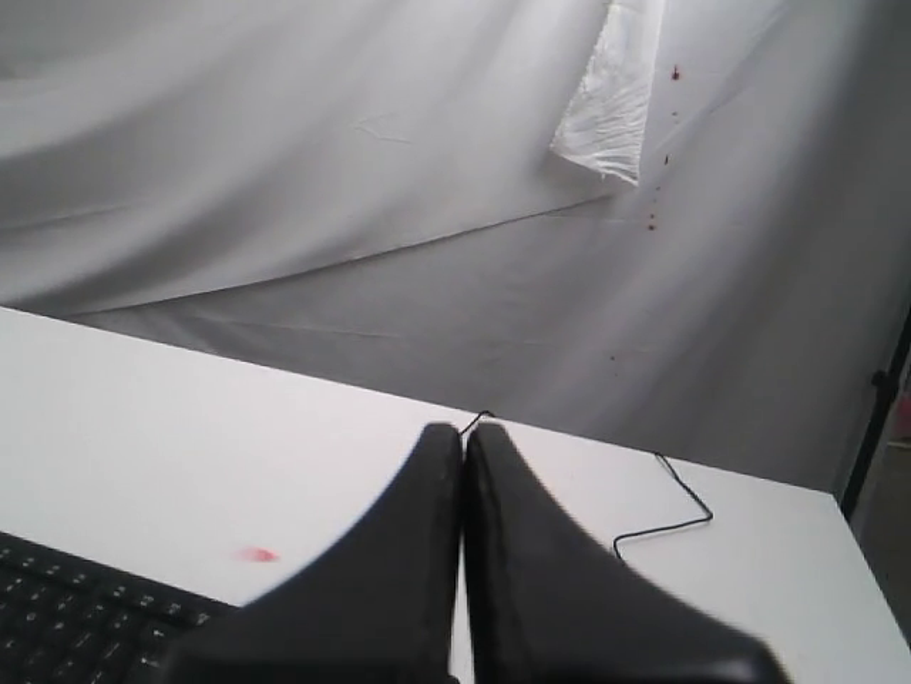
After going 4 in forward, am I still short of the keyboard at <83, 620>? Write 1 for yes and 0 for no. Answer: 1
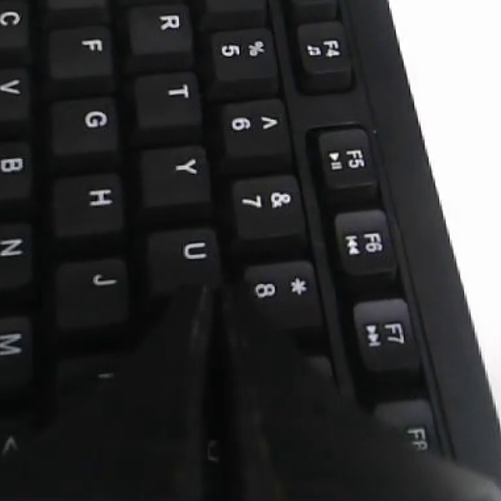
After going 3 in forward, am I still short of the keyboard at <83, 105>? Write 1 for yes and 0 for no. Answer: 0
